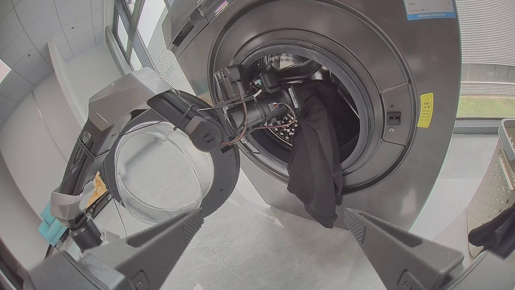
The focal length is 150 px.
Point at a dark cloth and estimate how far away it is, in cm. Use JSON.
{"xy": [315, 173], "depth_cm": 32.5}
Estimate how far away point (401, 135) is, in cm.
20.0
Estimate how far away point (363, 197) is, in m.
0.323
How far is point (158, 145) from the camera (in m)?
0.349
